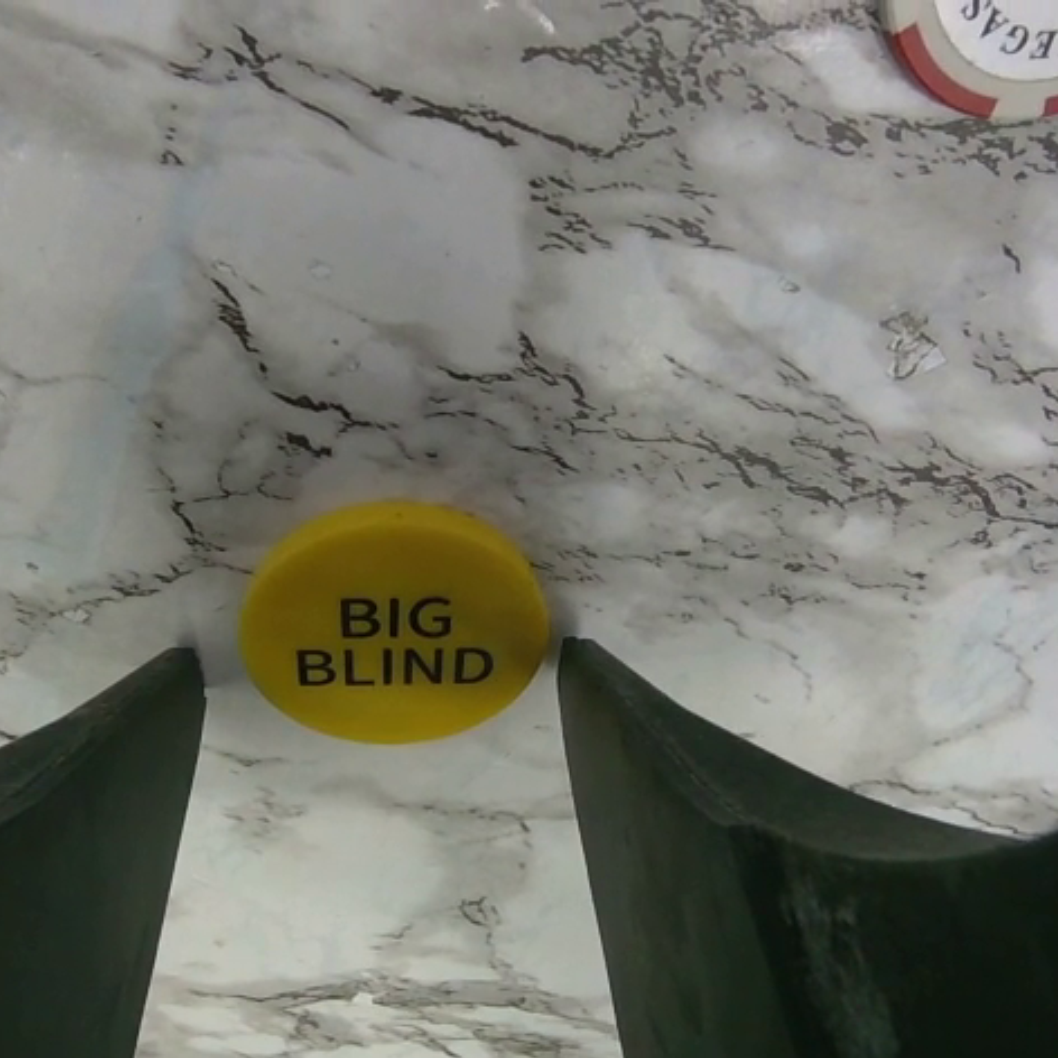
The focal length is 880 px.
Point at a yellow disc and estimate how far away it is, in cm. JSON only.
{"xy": [395, 617], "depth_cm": 13.8}
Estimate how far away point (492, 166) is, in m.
0.10
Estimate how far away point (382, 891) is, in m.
0.20
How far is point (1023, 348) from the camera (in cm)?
11.9
